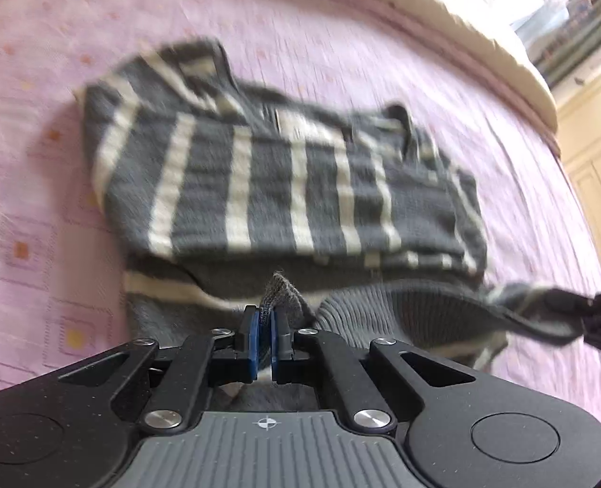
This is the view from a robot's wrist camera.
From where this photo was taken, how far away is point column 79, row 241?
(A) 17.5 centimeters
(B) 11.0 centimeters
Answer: (A) 17.5 centimeters
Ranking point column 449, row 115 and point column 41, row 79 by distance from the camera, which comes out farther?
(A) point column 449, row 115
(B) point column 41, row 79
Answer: (A) point column 449, row 115
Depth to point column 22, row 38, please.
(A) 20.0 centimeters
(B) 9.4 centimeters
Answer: (A) 20.0 centimeters
